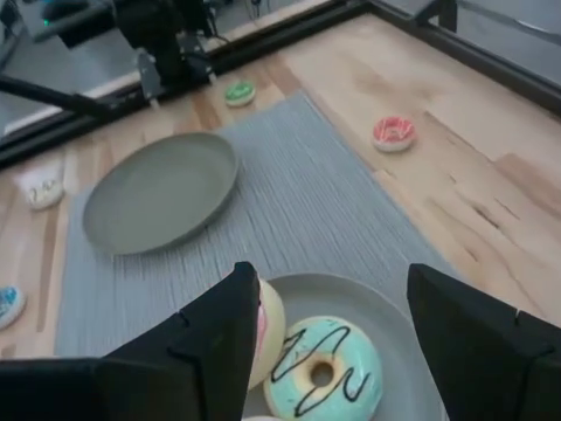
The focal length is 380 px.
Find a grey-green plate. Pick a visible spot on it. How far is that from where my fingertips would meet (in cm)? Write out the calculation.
Where the fingertips would meet: at (334, 277), depth ≈ 10.9 cm
Grey-green plate: at (154, 200), depth ≈ 46.1 cm
Ahead = object depth - fingertip depth = 46.1 - 10.9 = 35.2 cm
Right of the fingertips ≈ -18.5 cm
Down from the fingertips ≈ -3.4 cm
Distance = sqrt(ahead^2 + right^2 + down^2) = sqrt(35.2^2 + (-18.5)^2 + (-3.4)^2) = 39.9 cm
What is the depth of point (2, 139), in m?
0.66
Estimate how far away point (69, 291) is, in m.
0.40
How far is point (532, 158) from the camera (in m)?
0.37
